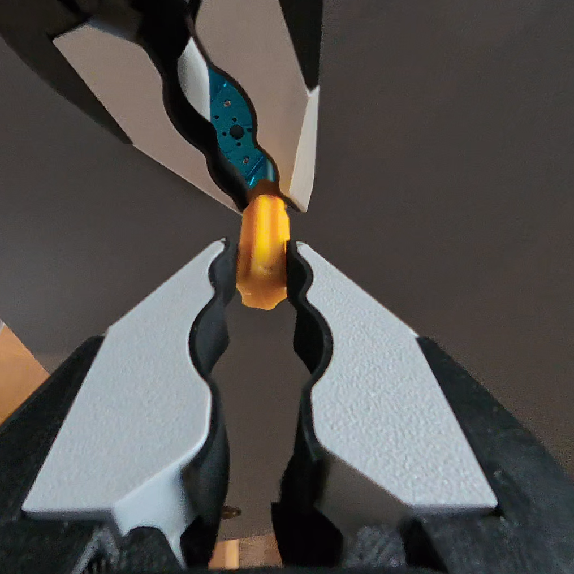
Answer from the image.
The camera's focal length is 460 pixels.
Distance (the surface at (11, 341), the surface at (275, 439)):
188.4 centimeters
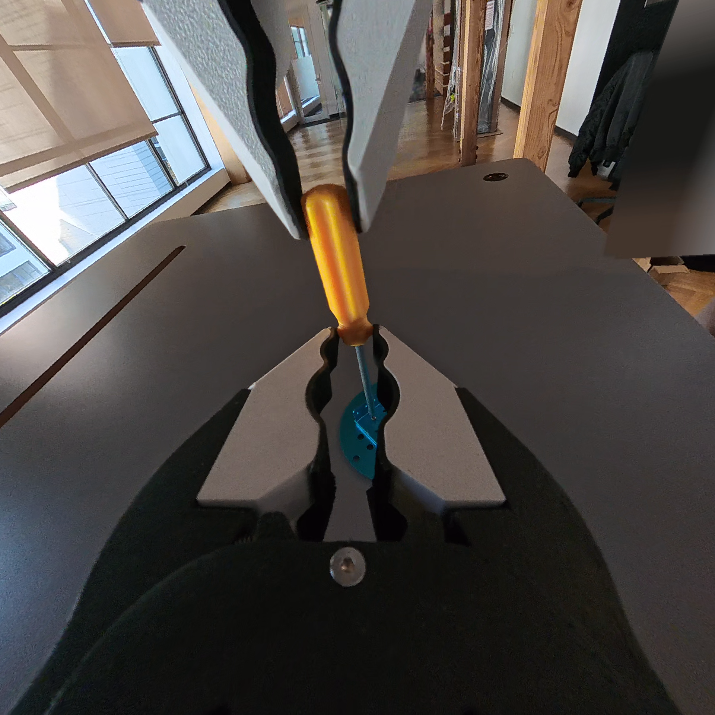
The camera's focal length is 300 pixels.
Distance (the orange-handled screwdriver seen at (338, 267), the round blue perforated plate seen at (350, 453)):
12.5 centimeters
